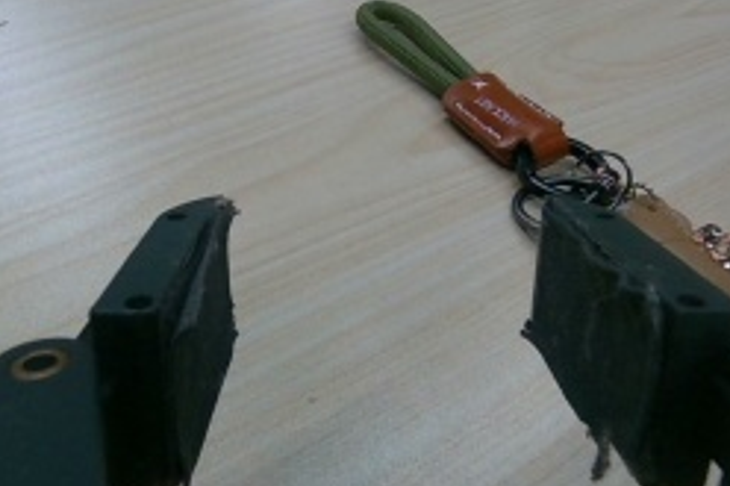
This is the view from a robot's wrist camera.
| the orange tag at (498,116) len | 4 cm |
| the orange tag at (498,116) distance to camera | 19 cm |
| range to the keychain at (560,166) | 19 cm |
